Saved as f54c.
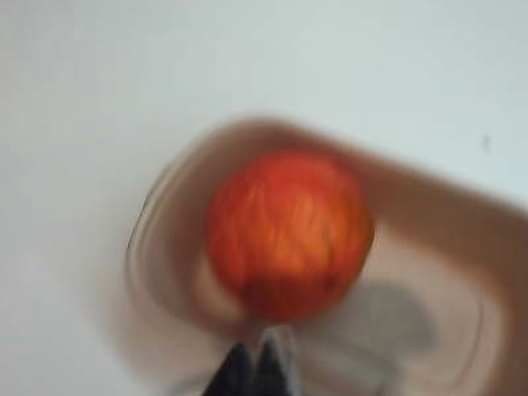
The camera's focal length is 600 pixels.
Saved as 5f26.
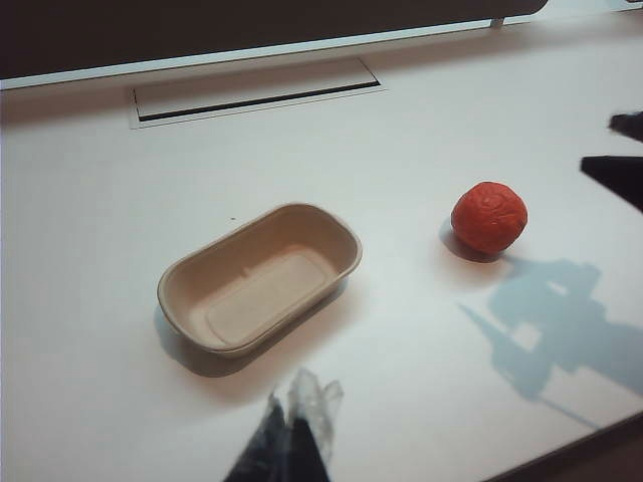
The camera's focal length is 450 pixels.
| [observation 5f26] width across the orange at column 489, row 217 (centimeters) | 7.4 |
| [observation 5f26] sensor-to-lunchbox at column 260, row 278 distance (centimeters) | 47.1 |
